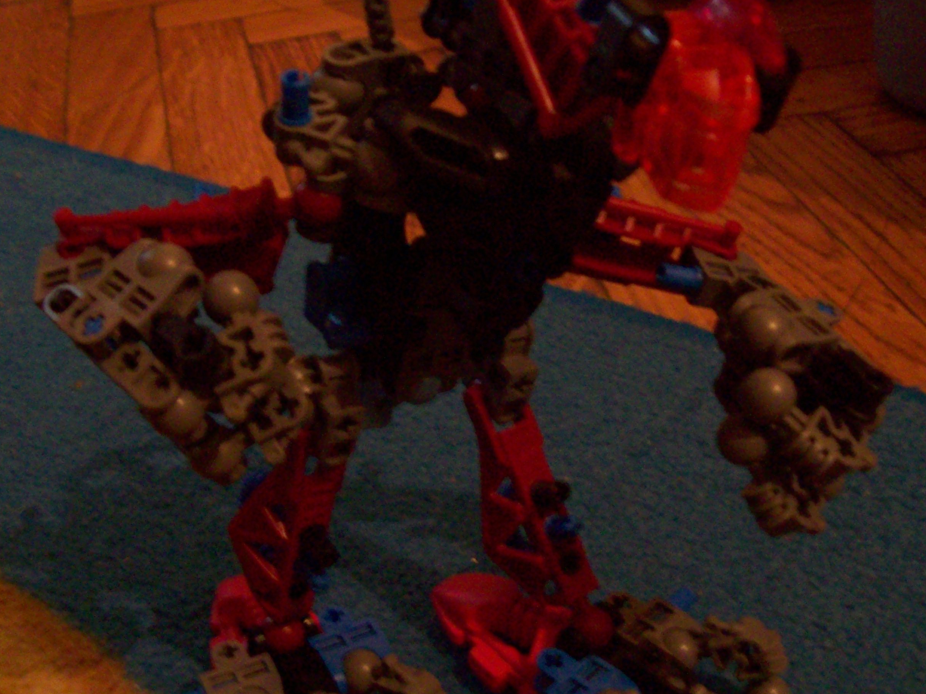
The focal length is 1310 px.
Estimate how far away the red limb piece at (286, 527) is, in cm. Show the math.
Endpoints: (309, 436), (244, 625)
True span: about 4.7 cm
Apparent span = sqrt((309 - 244)^2 + (625 - 436)^2) = 200 px
Depth = focal length * true span / apparent span = 1310 * 4.7 / 200 = 30.8 cm
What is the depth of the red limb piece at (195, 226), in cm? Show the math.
Endpoints: (58, 251), (341, 203)
True span: about 5.8 cm
Apparent span = sqrt((341 - 58)^2 + (251 - 203)^2) = 287 px
Depth = focal length * true span / apparent span = 1310 * 5.8 / 287 = 26.5 cm
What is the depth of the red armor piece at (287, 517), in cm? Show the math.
Endpoints: (344, 467), (247, 585)
True span: about 3.6 cm
Apparent span = sqrt((344 - 247)^2 + (585 - 467)^2) = 153 px
Depth = focal length * true span / apparent span = 1310 * 3.6 / 153 = 30.8 cm
